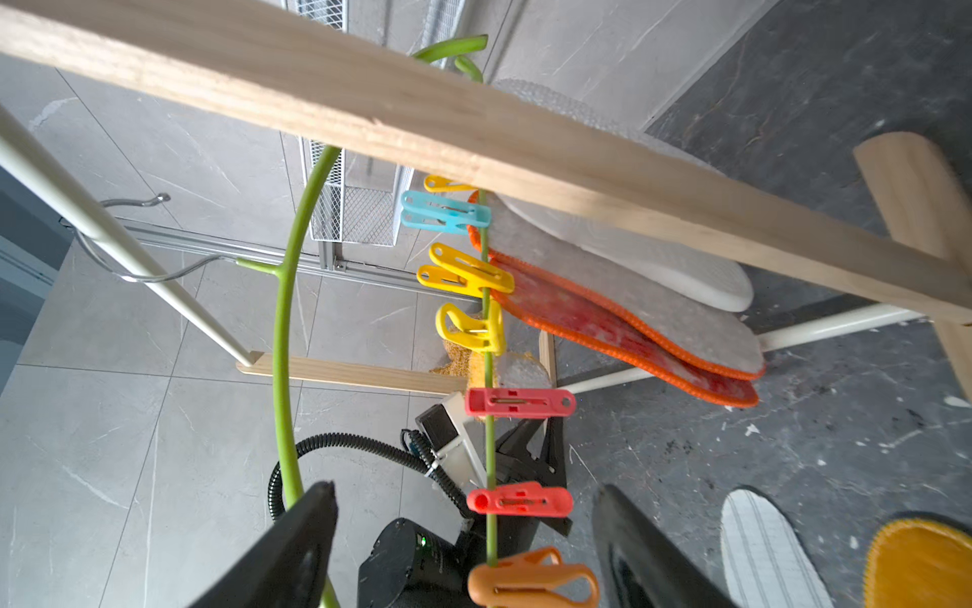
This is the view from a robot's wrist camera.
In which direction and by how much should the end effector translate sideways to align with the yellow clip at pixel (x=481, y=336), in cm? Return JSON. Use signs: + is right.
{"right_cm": 0.6}
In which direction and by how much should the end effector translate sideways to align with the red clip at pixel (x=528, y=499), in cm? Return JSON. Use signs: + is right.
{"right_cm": 2.7}
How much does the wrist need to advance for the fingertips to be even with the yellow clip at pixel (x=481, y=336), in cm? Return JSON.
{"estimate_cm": 9.9}
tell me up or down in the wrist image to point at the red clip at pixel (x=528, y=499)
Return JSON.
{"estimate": "down"}
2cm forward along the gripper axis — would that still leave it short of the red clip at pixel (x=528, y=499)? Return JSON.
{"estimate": true}
